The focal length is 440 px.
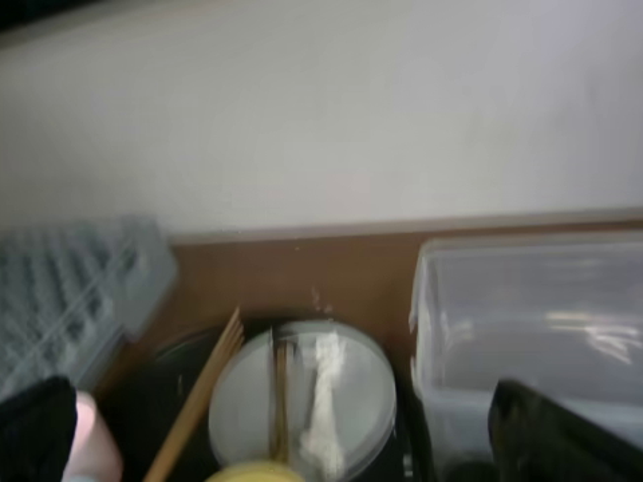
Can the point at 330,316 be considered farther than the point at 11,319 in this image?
No

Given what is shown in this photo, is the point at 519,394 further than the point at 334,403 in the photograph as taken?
No

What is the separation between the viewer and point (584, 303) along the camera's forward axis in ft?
1.52

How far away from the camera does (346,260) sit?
0.64 metres

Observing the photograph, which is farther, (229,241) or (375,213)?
(229,241)

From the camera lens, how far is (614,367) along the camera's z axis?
0.42m

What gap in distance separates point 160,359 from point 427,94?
47.7 cm

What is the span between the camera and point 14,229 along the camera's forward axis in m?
0.75

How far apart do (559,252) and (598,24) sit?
0.855ft

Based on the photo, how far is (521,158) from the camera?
0.60m

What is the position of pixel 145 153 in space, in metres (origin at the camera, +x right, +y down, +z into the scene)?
(-0.299, -0.149, 0.711)

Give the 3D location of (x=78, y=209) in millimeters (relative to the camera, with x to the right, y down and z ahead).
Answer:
(-486, -63, 823)

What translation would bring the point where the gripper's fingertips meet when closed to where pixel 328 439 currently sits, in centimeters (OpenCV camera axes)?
(1.5, 15.0, 31.1)

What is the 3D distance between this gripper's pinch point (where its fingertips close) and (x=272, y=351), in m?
0.41

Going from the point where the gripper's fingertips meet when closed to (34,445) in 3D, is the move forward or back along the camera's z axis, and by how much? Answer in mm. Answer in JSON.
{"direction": "back", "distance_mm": 20}

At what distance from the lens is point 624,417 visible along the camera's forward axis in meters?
0.28

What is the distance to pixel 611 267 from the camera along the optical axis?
431 mm

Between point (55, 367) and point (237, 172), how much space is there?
1.258 ft

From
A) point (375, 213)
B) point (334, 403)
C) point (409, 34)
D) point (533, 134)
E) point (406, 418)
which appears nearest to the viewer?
point (406, 418)

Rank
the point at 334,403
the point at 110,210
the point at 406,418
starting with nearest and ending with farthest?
the point at 406,418, the point at 334,403, the point at 110,210

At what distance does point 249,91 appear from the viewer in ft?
2.02

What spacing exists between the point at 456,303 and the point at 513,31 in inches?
12.39

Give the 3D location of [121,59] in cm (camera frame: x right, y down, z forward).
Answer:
(-30.0, -27.2, 62.1)

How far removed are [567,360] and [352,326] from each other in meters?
0.22

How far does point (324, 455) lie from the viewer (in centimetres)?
39.2

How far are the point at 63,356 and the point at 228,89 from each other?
41.5cm

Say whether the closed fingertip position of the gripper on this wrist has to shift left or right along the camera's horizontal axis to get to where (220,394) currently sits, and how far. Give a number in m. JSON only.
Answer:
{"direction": "left", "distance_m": 0.098}
